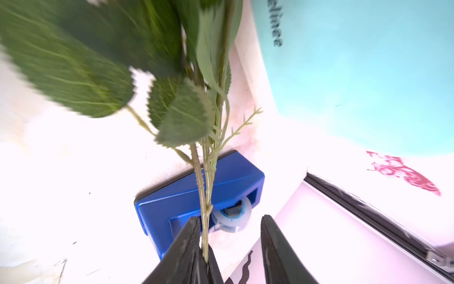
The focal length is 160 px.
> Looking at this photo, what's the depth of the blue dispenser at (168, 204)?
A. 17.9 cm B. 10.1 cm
A
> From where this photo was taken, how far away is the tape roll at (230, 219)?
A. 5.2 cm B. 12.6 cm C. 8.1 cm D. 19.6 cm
D
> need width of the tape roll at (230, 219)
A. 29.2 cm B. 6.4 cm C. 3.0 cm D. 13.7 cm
C
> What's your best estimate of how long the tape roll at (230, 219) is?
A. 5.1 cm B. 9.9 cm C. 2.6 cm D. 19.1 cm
A
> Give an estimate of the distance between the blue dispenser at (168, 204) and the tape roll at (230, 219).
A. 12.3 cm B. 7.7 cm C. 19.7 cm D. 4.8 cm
B
